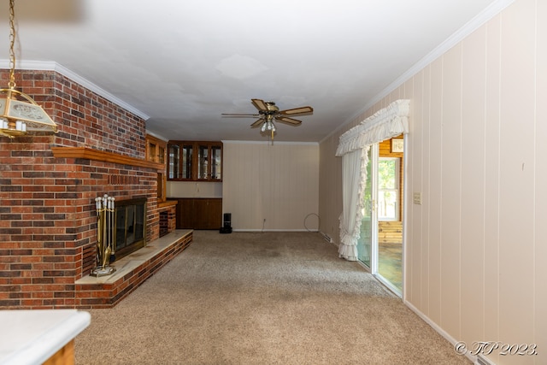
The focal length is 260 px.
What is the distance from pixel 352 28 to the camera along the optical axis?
6.30 ft

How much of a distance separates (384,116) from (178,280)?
328 cm

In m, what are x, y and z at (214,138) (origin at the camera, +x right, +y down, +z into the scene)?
(-1.52, -1.13, 6.56)

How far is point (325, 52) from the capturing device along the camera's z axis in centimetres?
227

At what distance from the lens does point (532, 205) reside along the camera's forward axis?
4.69ft

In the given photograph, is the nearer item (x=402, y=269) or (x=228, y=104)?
(x=402, y=269)

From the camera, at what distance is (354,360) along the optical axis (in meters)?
1.86

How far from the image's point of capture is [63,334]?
0.62 m

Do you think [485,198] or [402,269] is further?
[402,269]

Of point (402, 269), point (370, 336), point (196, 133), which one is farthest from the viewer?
point (196, 133)

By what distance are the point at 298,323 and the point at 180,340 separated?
102 centimetres

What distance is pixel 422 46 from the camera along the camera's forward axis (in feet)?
7.11

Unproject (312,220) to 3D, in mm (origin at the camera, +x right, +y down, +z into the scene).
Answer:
(1070, 1035, 7074)

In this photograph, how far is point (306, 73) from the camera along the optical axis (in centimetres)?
268

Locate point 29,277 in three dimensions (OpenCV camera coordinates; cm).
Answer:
(-244, 95, 258)

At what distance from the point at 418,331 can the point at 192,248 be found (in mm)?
4033

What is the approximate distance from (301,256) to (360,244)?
105 cm

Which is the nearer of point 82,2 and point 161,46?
point 82,2

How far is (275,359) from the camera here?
186 centimetres

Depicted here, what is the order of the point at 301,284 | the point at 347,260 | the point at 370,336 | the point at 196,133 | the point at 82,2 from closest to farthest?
1. the point at 82,2
2. the point at 370,336
3. the point at 301,284
4. the point at 347,260
5. the point at 196,133

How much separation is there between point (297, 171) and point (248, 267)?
372cm

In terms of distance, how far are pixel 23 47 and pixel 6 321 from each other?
266cm

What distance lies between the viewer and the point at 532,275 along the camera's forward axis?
4.68 feet
